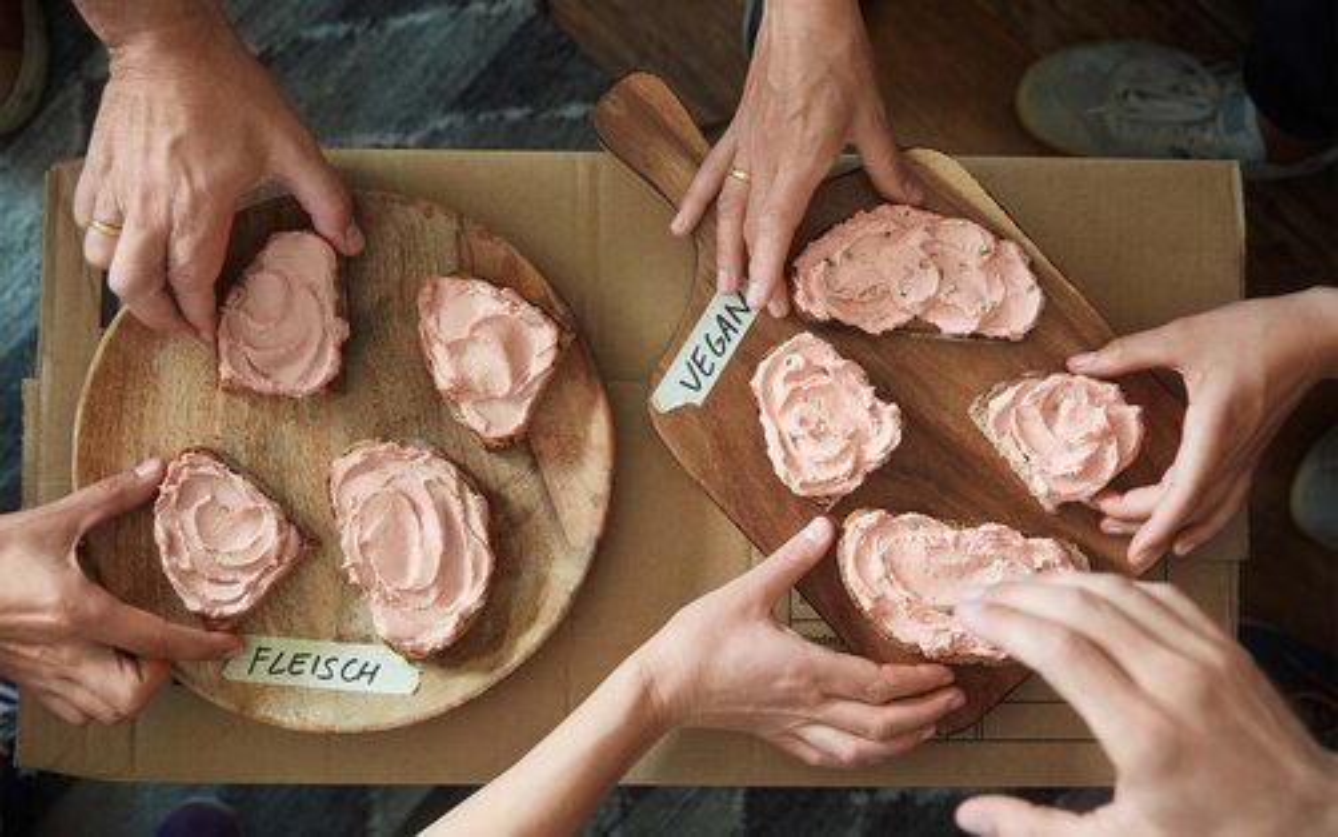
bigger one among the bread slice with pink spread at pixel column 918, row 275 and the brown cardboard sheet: brown cardboard sheet
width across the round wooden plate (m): 0.297
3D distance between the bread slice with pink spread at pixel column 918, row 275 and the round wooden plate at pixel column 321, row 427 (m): 0.343
